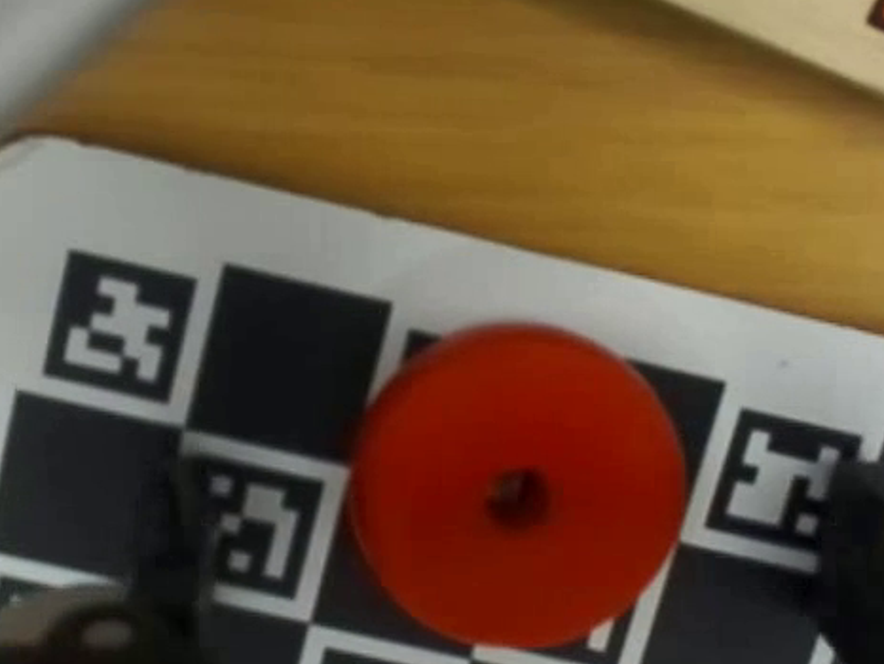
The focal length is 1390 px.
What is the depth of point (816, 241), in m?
0.16
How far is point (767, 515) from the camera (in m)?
0.17
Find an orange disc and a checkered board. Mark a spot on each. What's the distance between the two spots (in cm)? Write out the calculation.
Orange disc: pixel (516, 501), depth ≈ 16.1 cm
Checkered board: pixel (188, 312), depth ≈ 16.1 cm
Difference across the image ≈ 4.4 cm
Depth difference = 16.1 - 16.1 = 0.0 cm
Total distance = √(difference across the image² + depth difference²) = √(4.4² + 0.0²) = 4.4 cm
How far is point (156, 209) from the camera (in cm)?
15.8
